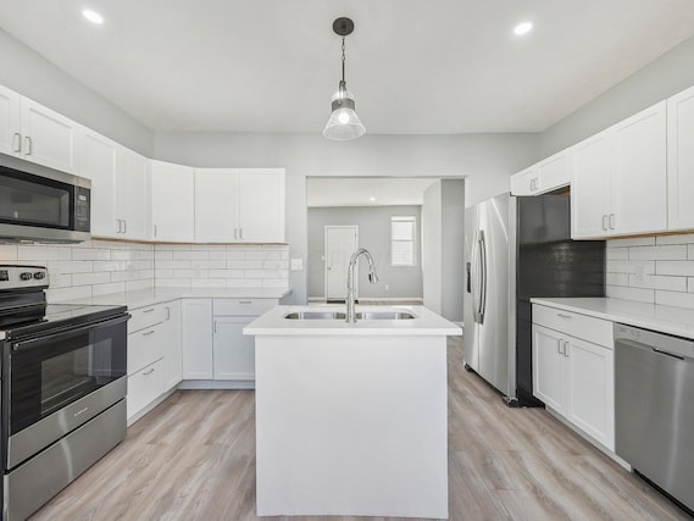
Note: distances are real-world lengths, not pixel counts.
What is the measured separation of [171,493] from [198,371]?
4.78 ft

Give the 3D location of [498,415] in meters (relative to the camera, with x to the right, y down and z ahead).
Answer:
(1.15, 1.19, 2.74)

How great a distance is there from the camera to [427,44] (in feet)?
7.44

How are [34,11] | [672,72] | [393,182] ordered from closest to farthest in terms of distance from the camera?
[34,11], [672,72], [393,182]

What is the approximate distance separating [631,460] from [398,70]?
2.77 meters

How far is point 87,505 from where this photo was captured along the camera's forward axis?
1693mm

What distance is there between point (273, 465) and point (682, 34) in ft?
11.2

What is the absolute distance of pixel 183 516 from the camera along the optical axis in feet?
5.32

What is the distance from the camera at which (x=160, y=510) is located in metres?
1.66

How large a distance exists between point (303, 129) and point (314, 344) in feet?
9.01

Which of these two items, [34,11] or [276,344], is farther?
[34,11]

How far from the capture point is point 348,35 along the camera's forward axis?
2161 mm

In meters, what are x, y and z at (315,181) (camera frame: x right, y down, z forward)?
(-0.58, -1.44, 6.39)

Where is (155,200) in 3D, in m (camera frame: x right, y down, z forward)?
(-1.80, -0.56, 3.27)

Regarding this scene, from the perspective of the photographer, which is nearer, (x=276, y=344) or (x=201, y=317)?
(x=276, y=344)

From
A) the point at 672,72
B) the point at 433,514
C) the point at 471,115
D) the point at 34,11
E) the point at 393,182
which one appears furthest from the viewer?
the point at 393,182

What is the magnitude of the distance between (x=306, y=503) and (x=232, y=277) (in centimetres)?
256

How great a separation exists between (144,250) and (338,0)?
2.92 metres

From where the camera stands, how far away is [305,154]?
3.81m

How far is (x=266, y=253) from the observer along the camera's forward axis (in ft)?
12.4

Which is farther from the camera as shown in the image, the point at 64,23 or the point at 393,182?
the point at 393,182

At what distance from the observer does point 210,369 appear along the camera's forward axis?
316cm

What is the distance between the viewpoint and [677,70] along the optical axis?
2.37 m
